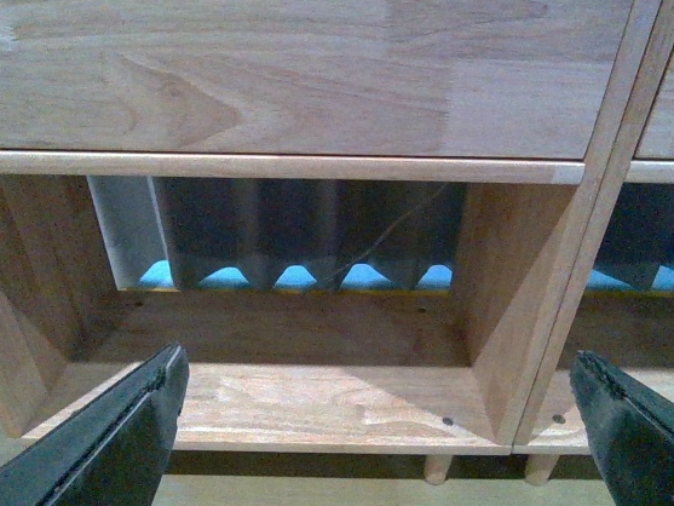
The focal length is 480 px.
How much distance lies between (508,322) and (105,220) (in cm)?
64.1

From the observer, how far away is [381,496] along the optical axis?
2.096 feet

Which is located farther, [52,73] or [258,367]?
[258,367]

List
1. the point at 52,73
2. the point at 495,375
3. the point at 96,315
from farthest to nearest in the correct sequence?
the point at 96,315 > the point at 495,375 > the point at 52,73

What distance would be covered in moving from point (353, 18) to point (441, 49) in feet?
0.21

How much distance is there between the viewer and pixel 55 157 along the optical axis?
363 millimetres

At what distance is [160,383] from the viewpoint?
87 millimetres

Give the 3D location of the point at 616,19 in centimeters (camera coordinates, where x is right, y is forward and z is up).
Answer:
(19.3, 33.5, 16.1)

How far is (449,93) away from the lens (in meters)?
0.36

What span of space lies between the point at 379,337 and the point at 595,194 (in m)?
0.41

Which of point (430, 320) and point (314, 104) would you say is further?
point (430, 320)

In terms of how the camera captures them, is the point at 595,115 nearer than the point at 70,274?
Yes

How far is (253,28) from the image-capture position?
13.19 inches

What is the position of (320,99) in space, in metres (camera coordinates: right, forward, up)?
(-0.013, 0.360, 0.113)

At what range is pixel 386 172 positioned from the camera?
1.203 ft

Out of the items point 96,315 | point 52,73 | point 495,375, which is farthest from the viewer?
point 96,315

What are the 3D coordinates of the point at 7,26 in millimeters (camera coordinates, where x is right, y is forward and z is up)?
(-230, 337, 159)

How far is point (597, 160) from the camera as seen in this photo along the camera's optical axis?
376 millimetres

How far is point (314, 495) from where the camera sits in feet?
2.10

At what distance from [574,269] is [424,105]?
0.21 metres

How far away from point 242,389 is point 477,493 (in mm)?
348

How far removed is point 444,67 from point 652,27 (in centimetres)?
13.8

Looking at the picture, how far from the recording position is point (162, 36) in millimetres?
339
